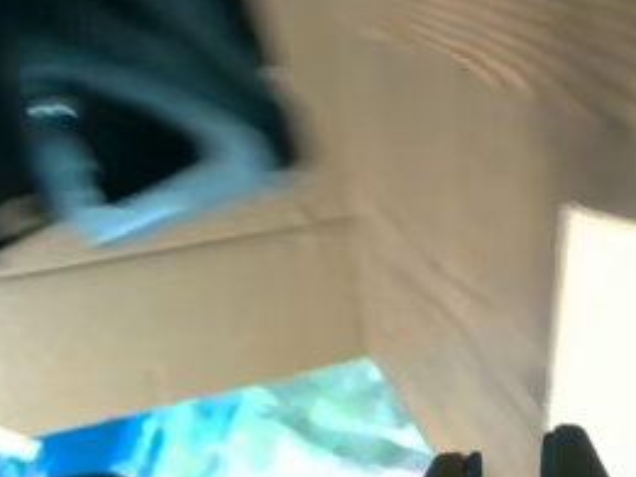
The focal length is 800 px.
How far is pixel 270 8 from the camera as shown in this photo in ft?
3.130

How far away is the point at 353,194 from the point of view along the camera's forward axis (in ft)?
3.288

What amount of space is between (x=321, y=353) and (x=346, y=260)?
0.142m

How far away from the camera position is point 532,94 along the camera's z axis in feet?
1.580

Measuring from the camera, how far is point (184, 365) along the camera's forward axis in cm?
110.5

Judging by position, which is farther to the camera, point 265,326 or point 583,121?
point 265,326

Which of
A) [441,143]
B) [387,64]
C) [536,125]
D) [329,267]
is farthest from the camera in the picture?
[329,267]

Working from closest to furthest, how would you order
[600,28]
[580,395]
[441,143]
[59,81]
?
[59,81] < [580,395] < [600,28] < [441,143]

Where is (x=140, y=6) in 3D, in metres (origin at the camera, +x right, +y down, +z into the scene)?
(-0.043, -0.058, 0.209)

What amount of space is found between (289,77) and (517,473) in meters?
0.560

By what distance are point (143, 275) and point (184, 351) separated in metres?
0.120

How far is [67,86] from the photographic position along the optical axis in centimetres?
20.7

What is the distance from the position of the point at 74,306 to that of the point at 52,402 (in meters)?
0.140

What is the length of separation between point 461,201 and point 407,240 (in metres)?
0.176

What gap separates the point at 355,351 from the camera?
1.121 m

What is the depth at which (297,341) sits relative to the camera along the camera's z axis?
3.630ft

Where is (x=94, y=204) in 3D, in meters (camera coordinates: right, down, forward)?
(-0.056, -0.009, 0.223)

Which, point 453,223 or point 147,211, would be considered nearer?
point 147,211

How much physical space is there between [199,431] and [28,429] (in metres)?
0.228

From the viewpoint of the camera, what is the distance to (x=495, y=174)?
1.844 feet

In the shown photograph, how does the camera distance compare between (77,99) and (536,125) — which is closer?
(77,99)

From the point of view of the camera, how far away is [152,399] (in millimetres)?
1119

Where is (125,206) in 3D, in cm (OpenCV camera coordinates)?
(-4.8, -0.8, 22.0)
